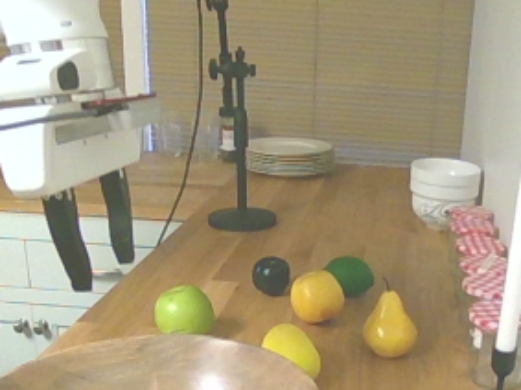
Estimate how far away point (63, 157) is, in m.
0.619
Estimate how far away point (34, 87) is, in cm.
58.0
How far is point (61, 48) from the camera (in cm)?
61.8
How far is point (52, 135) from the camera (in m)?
0.605
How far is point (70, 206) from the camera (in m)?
0.638
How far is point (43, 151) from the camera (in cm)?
58.4
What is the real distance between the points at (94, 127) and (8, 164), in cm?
11.0
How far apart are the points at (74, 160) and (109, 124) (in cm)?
8.6
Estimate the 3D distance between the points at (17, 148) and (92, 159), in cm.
9.0
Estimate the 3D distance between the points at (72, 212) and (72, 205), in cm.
0.7
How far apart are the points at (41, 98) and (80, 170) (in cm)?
7.8
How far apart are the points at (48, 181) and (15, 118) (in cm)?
5.5
